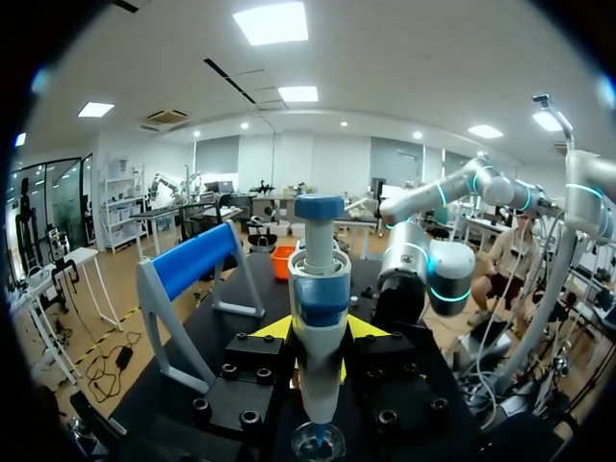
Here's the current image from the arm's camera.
What's the camera depth reading for the pipette at x=320, y=290? [m] Leave out the unit. 0.09
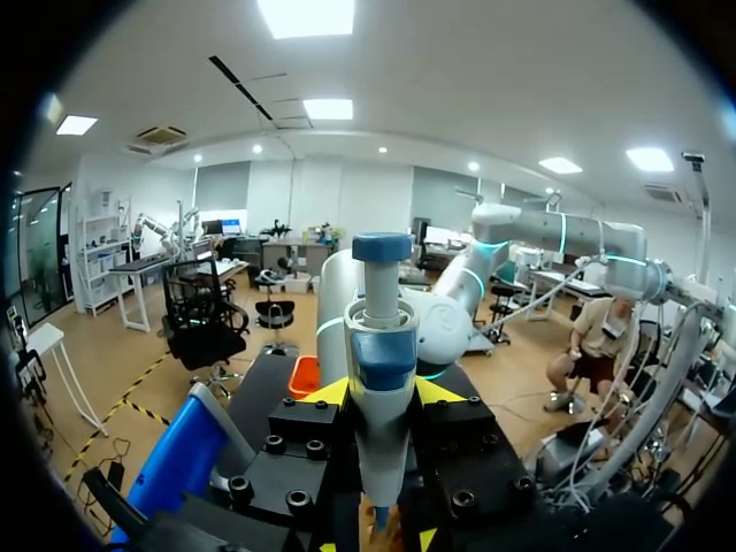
What's the camera depth reading for the spot at x=234, y=352? [m] Leave out the unit. 1.23
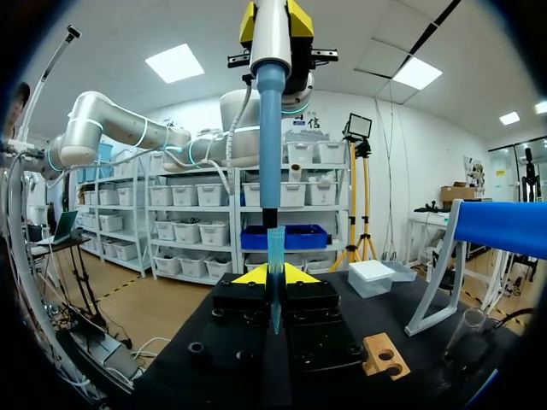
What's the camera depth reading for the spot at x=222, y=51? [m] Leave out the unit. 1.43
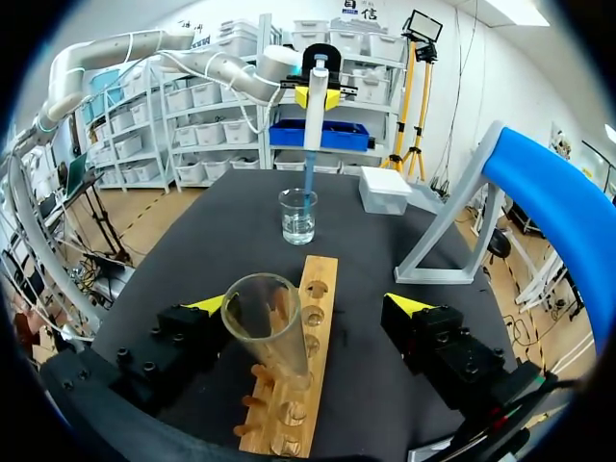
What's the camera depth reading for the spot at x=481, y=272? [m] Leave out the unit. 0.30
